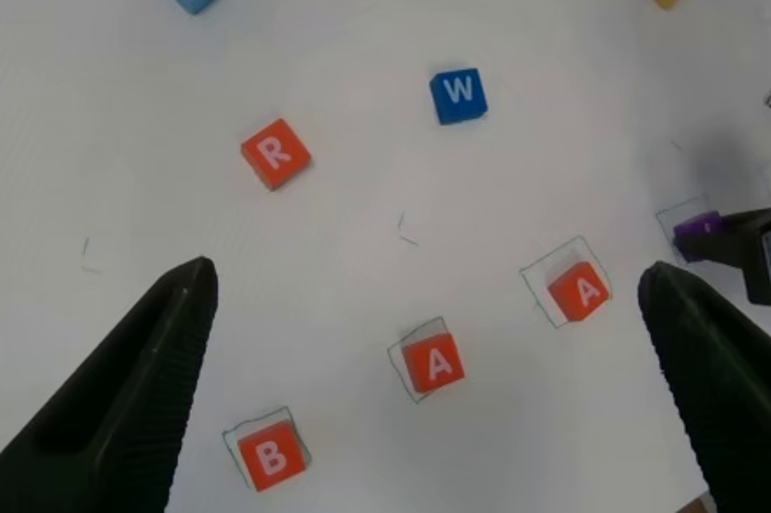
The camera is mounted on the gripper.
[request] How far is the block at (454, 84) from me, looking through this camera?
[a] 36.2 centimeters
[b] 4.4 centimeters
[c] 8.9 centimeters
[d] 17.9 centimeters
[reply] [a] 36.2 centimeters
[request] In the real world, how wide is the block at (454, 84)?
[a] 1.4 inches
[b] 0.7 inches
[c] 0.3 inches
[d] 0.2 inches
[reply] [a] 1.4 inches
